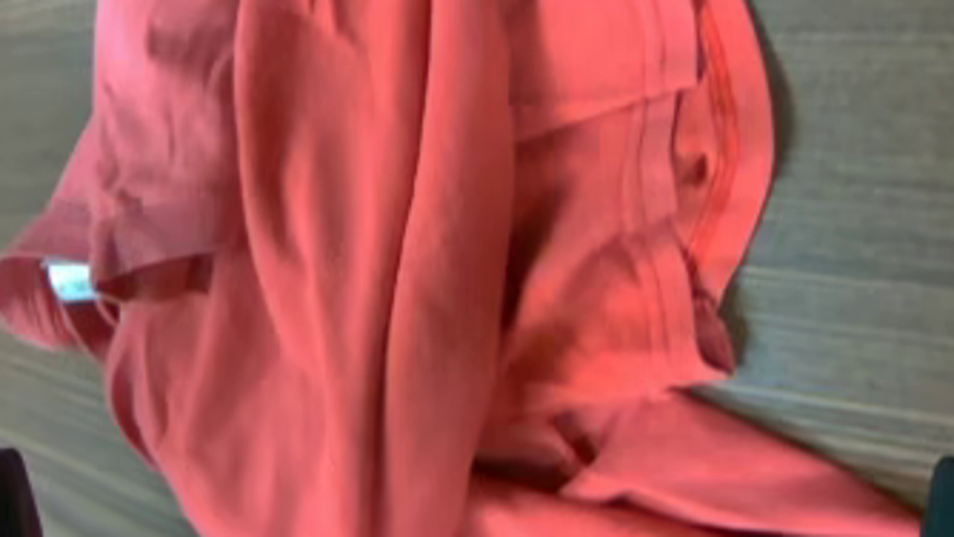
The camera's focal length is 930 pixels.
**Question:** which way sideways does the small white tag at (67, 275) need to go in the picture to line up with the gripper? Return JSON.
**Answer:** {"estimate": "right"}

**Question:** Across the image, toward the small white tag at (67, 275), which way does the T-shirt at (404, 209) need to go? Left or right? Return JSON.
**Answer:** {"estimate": "left"}

